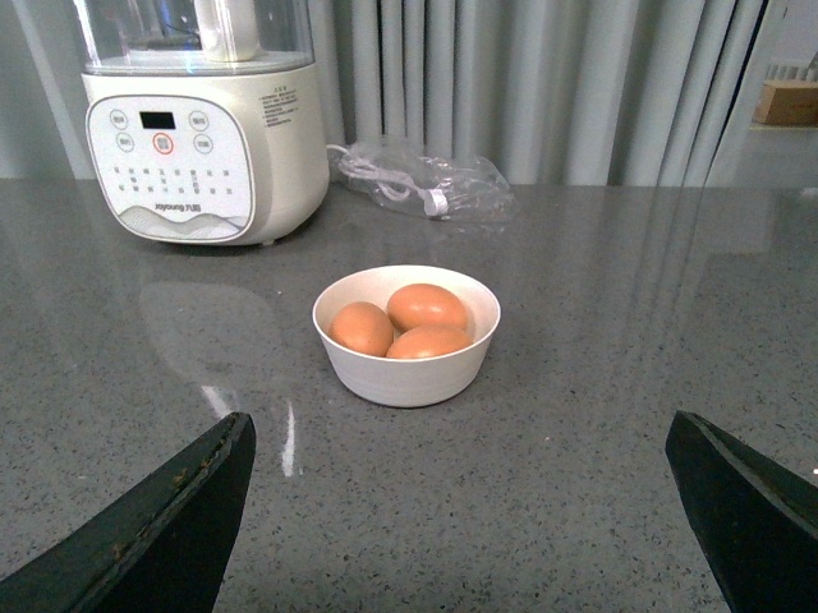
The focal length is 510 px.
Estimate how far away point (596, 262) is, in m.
0.49
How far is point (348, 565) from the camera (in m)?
0.22
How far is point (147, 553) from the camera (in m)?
0.07
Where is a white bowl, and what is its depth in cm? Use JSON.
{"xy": [387, 382], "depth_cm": 29.0}
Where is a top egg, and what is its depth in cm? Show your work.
Location: (416, 305)
Endpoints: (386, 308), (464, 306)
Size in pixels = sqrt((464 - 386)^2 + (308 - 306)^2) = 78 px
True size ≈ 5.4 cm
Distance from the camera = focal length * true size / size in pixels = 510 * 5.4 / 78 = 35.3 cm
